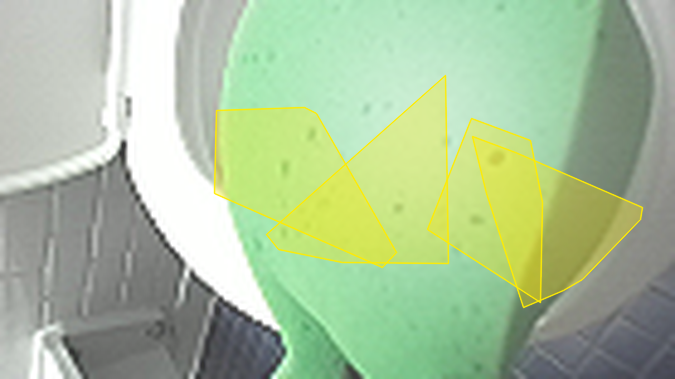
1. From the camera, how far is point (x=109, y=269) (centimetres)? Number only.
90.7
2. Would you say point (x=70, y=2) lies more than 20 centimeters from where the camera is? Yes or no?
Yes
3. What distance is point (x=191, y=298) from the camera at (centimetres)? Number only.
113.3
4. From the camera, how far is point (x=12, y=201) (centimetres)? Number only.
69.8
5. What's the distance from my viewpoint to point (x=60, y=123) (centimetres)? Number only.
43.3
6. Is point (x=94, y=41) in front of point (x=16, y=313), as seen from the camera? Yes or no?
Yes
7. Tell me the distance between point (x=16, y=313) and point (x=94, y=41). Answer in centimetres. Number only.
65.7
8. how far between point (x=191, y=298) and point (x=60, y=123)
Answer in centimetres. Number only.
79.7
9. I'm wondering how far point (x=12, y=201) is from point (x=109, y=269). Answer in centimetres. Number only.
26.6
